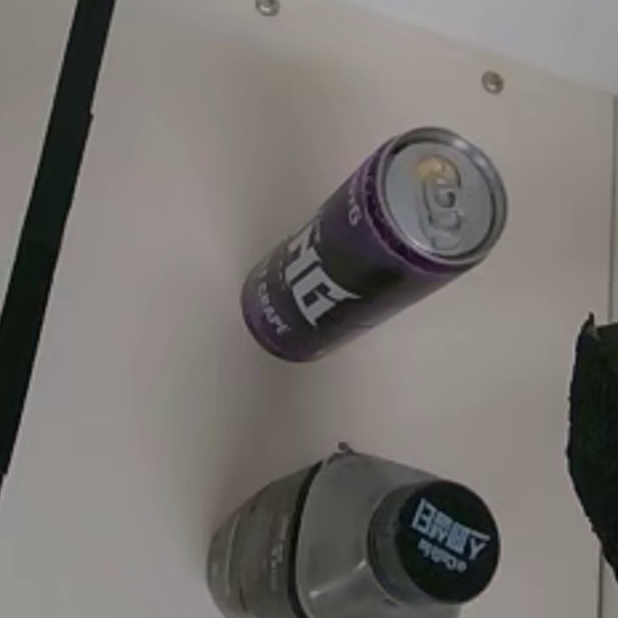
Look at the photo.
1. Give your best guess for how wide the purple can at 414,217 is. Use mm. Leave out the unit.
51
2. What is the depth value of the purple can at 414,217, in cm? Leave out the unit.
38.0
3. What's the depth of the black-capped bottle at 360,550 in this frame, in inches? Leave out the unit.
13.4
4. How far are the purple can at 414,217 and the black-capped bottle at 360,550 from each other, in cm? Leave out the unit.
11.9
